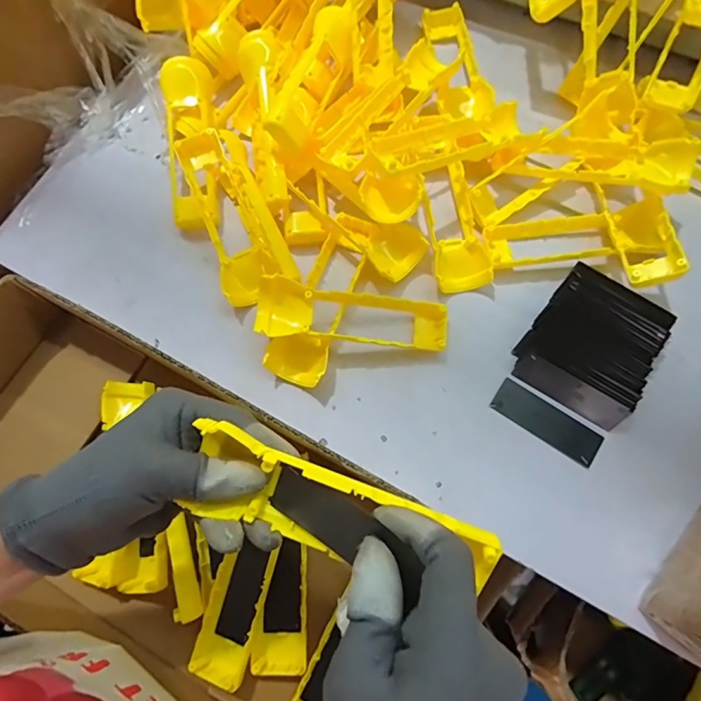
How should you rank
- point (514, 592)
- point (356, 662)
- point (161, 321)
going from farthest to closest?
point (514, 592) → point (161, 321) → point (356, 662)

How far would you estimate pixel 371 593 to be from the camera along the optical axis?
0.637 ft

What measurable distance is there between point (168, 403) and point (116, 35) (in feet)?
1.418

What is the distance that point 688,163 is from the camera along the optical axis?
0.383 meters

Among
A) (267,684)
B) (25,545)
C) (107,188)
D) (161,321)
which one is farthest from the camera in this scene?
(107,188)

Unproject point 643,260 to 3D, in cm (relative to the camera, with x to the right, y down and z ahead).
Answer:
(25.5, -7.8, 39.2)

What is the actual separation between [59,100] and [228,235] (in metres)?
0.224

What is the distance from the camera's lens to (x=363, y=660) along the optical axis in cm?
17.8

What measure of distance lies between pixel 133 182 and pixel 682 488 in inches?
22.99

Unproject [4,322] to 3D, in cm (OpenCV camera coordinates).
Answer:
(-30.8, -2.4, 39.7)

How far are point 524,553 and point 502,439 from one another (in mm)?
90

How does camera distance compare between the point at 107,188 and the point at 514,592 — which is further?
the point at 514,592

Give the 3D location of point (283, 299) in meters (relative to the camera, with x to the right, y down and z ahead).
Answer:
(-0.057, -0.043, 0.382)

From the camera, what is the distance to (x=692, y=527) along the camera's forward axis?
34.4 cm

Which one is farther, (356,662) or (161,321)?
(161,321)

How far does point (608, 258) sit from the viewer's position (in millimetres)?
419

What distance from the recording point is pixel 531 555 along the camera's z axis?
0.354 meters

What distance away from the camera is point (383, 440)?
38.2cm

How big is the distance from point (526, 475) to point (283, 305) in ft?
0.813

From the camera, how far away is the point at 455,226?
1.430ft

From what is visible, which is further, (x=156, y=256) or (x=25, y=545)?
(x=156, y=256)

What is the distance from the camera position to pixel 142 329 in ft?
1.360

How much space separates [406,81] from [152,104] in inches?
10.71
